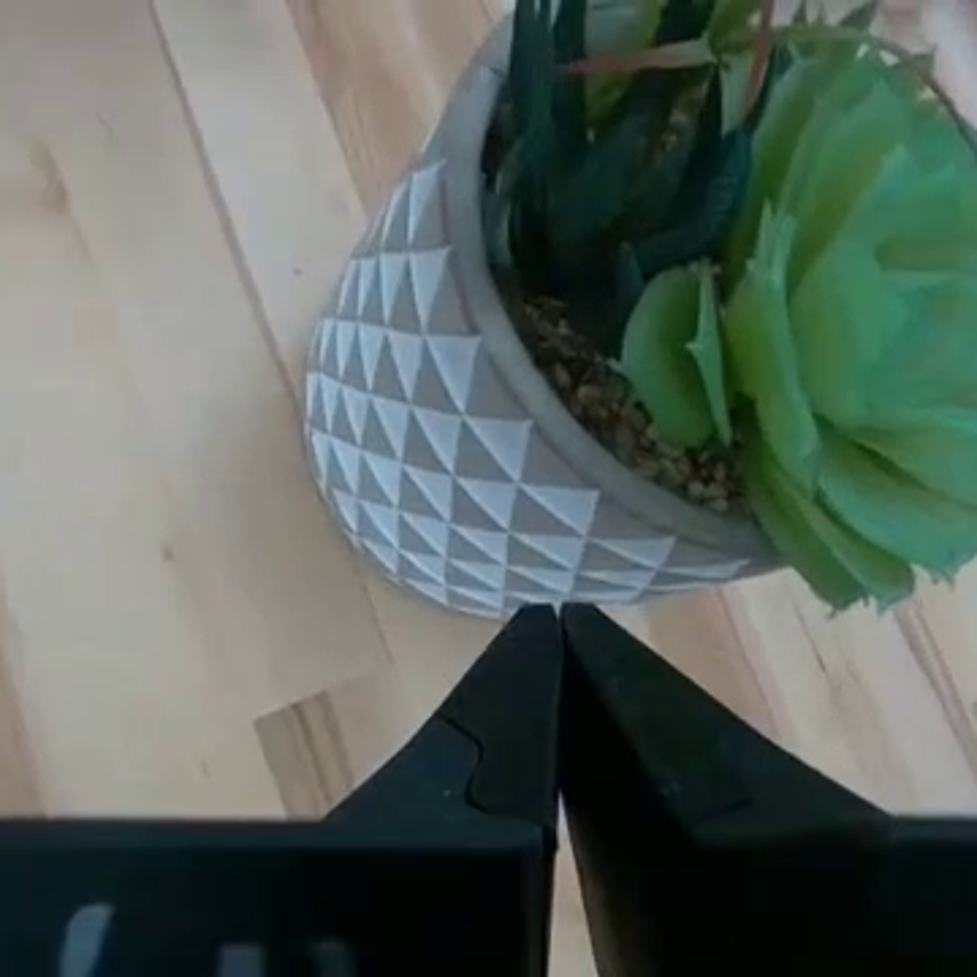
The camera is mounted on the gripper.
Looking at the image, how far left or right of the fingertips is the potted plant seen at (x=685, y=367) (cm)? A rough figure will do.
2 cm right.
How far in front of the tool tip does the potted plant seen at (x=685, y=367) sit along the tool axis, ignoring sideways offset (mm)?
42 mm.
